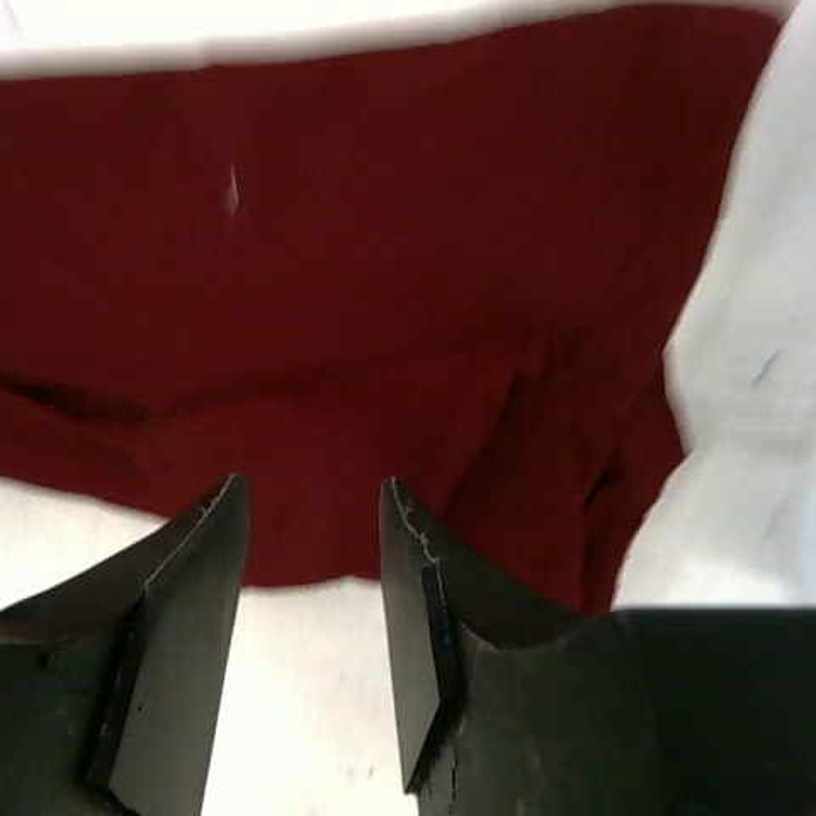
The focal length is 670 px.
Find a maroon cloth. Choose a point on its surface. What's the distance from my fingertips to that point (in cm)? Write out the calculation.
Where the fingertips would meet: pixel (312, 492), depth ≈ 14.9 cm
Maroon cloth: pixel (436, 293), depth ≈ 28.8 cm
Forward = object depth - fingertip depth = 28.8 - 14.9 = 13.9 cm
Right of the fingertips ≈ 4.7 cm
Down from the fingertips ≈ -7.0 cm
Straight-line distance = √(forward² + right² + down²) = √(13.9² + 4.7² + (-7.0)²) = 16.3 cm
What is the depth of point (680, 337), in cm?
26.7
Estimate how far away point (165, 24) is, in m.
0.320
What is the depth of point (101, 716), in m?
0.060
